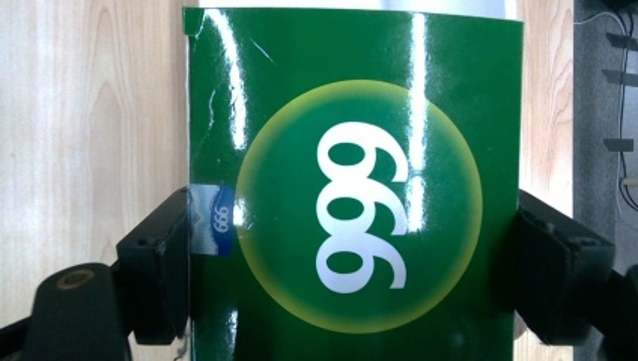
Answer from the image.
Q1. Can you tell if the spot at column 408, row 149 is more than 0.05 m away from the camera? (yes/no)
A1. Yes.

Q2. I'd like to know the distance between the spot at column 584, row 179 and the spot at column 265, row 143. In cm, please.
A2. Somewhere around 141.4 cm.

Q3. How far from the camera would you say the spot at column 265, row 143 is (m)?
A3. Approximately 0.075 m.

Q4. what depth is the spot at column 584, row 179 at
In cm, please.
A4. It's 113.1 cm away.

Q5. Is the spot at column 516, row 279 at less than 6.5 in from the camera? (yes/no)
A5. Yes.

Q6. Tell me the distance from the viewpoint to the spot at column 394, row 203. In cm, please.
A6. 7.7 cm.

